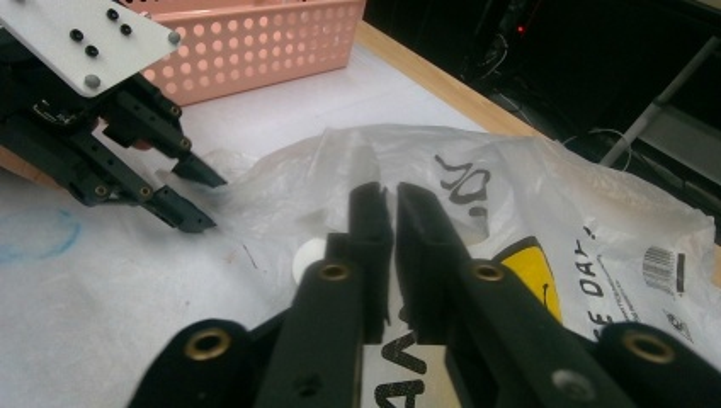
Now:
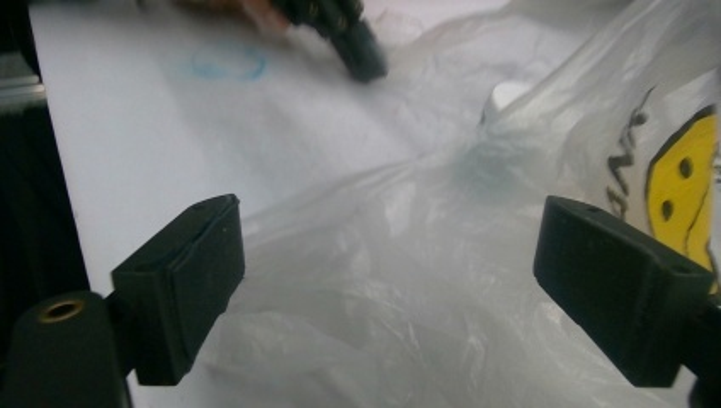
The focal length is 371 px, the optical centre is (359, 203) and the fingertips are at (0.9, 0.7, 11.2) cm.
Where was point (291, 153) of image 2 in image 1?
[89, 350]
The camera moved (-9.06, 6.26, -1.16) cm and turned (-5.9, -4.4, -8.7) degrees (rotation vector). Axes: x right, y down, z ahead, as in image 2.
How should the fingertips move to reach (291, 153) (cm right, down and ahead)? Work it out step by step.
Same point in image 1: (89, 350)
Lens distortion: small
With the camera's turn undone = (89, 350) rotated by (5.9, 4.4, 8.7) degrees = (122, 265)
Disparity in x = 122 − 291 = -169 px
Pixels from centre = 122 − 359 = -237 px
Depth = (focal length × move right − pixels from centre × move ahead) ÷ disparity = (371 × (-9.06) − (-237) × (-1.16)) ÷ (-169) = (-3361.26 − 274.92) ÷ (-169) = -3636.18 ÷ (-169) = 21.5 cm
Right of the camera = (x − centre x) × depth ÷ focal length = (291 − 359) × 21.5 ÷ 371 = -3.9 cm
Down from the camera = (y − centre y) × depth ÷ focal length = (153 − 203) × 21.5 ÷ 371 = -2.9 cm
From the fingertips = (right, down, depth) − fingertips = (-3.9, -2.9, 21.5) − (0.9, 0.7, 11.2) = (-4.8, -3.6, 10.3) cm
Is that point where the fingertips would close? no
